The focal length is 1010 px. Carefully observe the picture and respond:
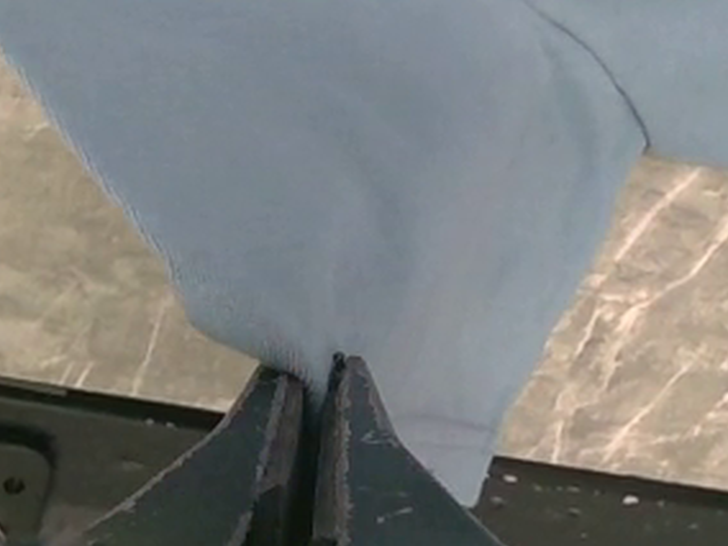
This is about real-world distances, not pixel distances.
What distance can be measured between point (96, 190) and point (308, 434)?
0.20 m

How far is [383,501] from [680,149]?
10.58 inches

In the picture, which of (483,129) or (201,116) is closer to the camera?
(201,116)

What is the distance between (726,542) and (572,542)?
6.8 centimetres

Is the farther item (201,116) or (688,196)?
(688,196)

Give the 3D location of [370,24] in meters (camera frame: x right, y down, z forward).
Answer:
(0.002, -0.070, 0.282)

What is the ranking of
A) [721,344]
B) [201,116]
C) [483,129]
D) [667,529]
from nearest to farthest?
[201,116] → [483,129] → [721,344] → [667,529]

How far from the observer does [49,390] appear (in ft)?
1.04

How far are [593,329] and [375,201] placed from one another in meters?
0.11

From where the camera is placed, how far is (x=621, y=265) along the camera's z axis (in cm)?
34.3

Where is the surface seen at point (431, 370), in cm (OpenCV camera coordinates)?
(2.1, 3.0, 31.1)

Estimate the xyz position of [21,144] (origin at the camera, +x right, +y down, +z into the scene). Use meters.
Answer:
(-0.097, -0.036, 0.284)

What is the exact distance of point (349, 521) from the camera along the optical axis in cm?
8.5

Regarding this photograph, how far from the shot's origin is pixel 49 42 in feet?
0.89

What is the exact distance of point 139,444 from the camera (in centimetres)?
32.8

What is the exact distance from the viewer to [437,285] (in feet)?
0.99

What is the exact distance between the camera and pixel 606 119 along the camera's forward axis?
31.6cm

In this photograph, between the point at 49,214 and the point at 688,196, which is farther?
the point at 688,196

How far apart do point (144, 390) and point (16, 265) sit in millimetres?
58

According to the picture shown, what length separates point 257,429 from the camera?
0.11 m

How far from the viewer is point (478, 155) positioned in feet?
0.98

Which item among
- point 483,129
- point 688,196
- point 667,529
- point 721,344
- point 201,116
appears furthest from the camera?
point 667,529
